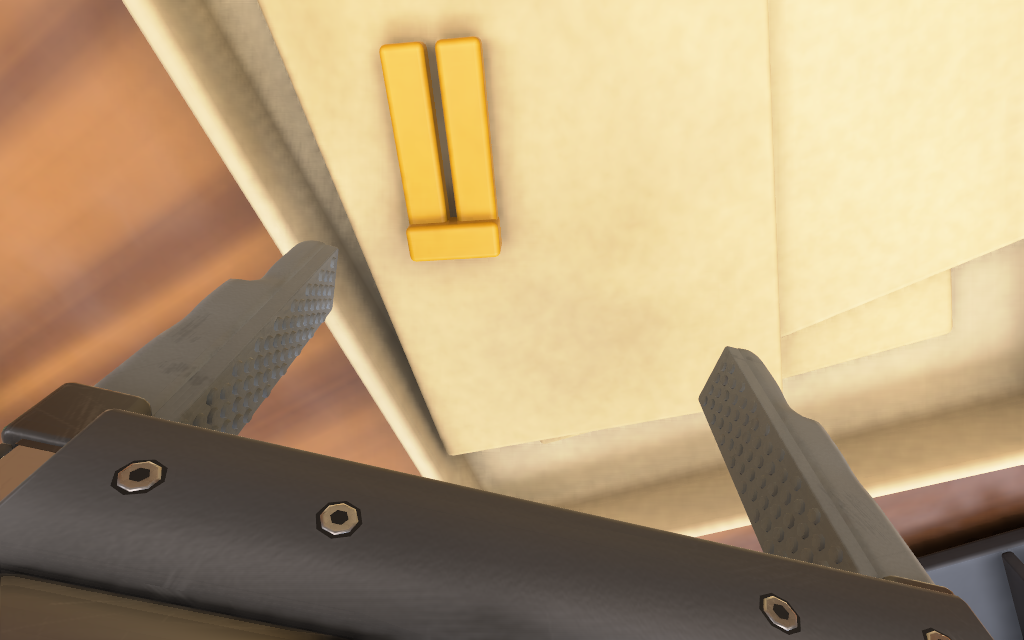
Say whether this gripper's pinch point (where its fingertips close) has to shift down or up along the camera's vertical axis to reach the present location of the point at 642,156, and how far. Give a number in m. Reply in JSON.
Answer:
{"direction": "up", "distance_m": 0.053}

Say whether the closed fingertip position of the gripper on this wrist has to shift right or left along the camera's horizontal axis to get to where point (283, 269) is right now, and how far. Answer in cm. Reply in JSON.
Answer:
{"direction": "left", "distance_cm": 5.8}

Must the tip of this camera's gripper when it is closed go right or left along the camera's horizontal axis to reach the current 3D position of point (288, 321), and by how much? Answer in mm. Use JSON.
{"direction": "left", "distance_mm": 53}

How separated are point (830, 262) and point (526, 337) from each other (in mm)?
111

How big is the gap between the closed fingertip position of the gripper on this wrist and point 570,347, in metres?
0.053

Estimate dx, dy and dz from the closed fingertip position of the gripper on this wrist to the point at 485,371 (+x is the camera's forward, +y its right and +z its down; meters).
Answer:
(0.056, -0.015, 0.018)

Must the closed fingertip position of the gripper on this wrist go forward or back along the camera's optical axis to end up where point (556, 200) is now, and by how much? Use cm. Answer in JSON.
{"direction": "forward", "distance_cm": 2.3}

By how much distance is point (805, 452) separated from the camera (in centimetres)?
11.3

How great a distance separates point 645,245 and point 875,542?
11.0 centimetres

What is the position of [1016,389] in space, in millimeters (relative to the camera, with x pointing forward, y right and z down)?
(222, 210, 29)

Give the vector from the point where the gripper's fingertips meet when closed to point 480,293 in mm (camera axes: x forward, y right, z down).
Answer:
(40, -16, -12)

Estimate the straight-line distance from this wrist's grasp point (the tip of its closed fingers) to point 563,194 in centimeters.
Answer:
5.0

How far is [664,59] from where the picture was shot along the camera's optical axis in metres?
0.154

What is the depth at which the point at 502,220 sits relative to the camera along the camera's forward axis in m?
0.179

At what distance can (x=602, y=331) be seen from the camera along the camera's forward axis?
0.198 metres

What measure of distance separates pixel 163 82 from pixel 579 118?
144mm

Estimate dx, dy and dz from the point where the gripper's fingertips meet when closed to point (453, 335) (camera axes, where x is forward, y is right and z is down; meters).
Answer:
(0.049, -0.027, 0.004)

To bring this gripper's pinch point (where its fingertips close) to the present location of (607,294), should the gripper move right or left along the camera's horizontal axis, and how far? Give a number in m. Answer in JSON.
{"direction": "right", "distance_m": 0.029}

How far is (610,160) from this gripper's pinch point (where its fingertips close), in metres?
0.061

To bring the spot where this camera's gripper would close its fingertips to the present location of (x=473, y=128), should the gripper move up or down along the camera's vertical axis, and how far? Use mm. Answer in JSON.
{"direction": "up", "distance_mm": 59}
